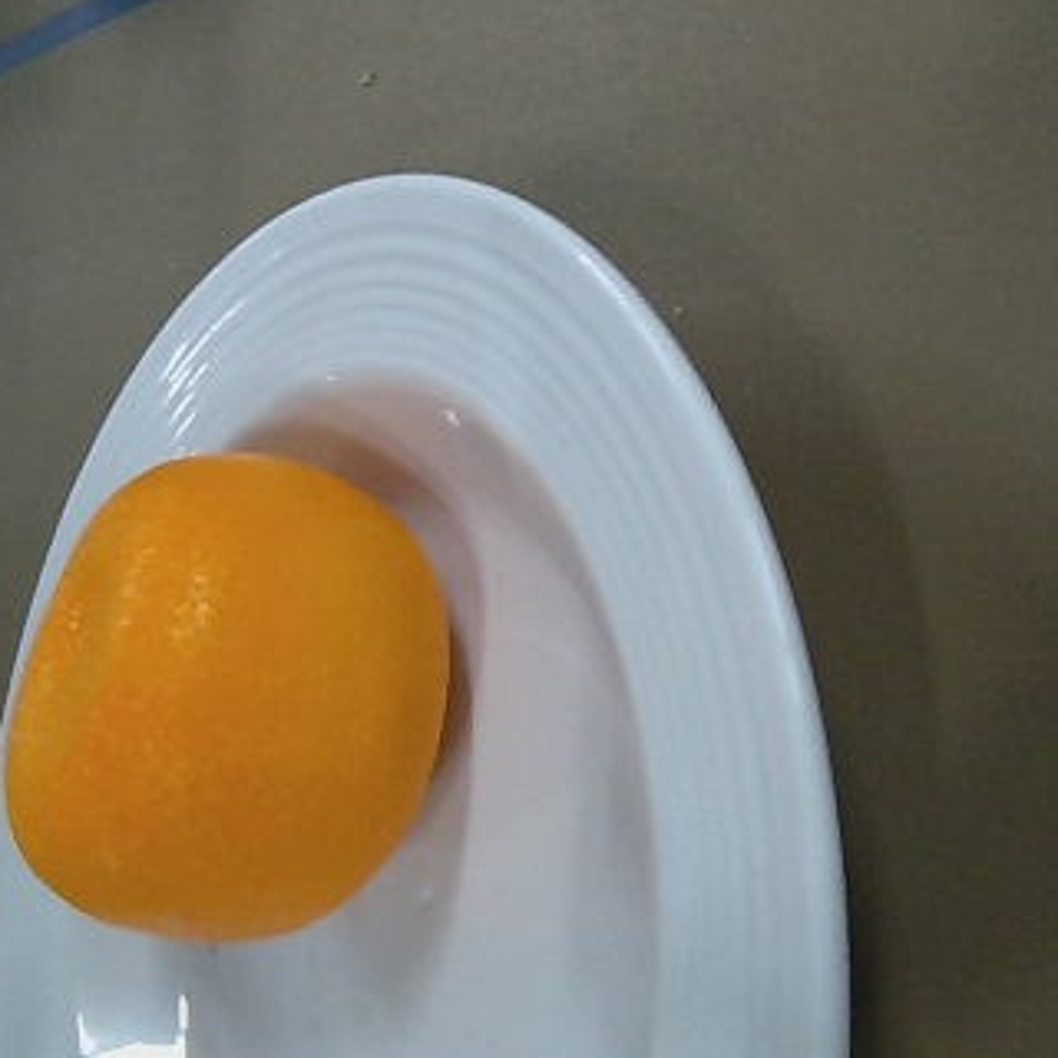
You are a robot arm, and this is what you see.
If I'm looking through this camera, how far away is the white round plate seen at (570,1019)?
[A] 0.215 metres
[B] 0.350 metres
A

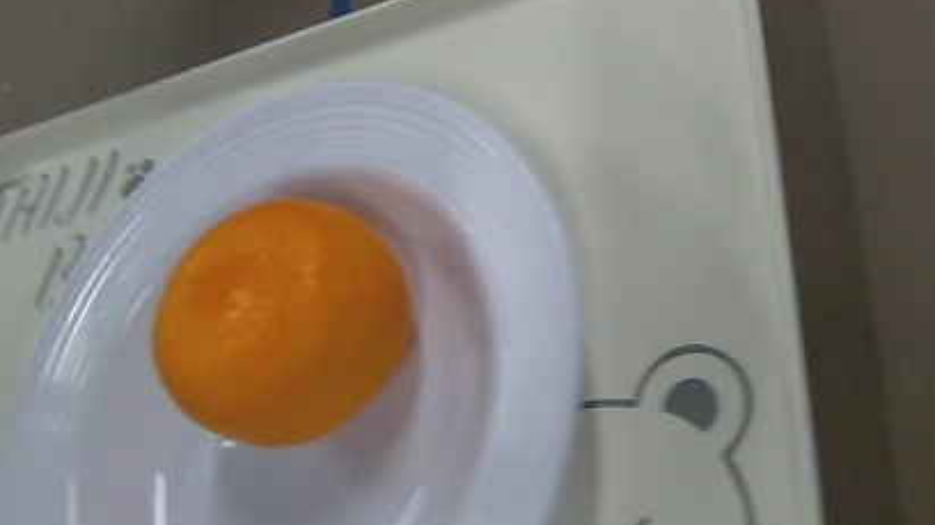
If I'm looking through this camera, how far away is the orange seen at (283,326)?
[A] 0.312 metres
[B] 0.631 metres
A

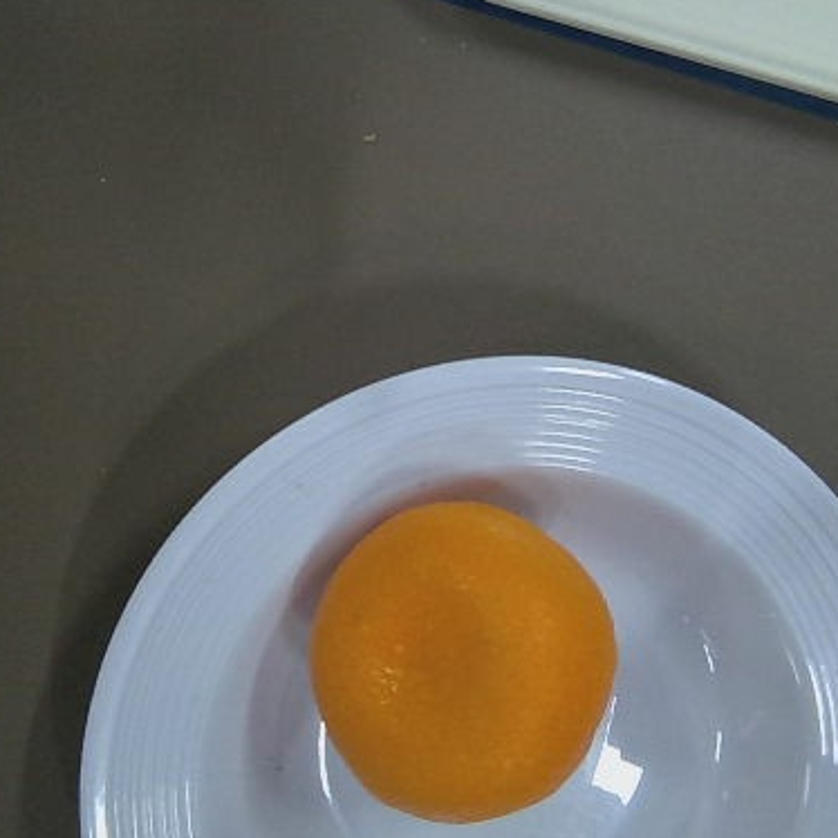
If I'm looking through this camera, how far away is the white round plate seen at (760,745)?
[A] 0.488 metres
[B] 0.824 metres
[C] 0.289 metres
C

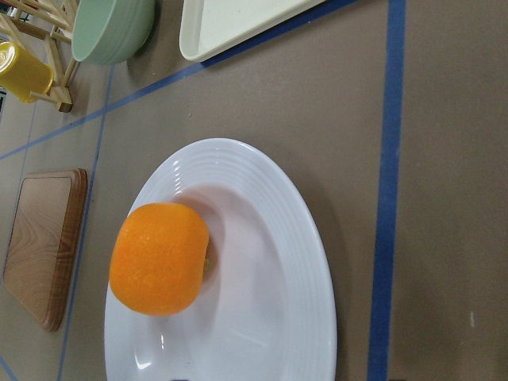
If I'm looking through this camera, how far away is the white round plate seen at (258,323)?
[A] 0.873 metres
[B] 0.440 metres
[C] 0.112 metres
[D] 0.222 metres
D

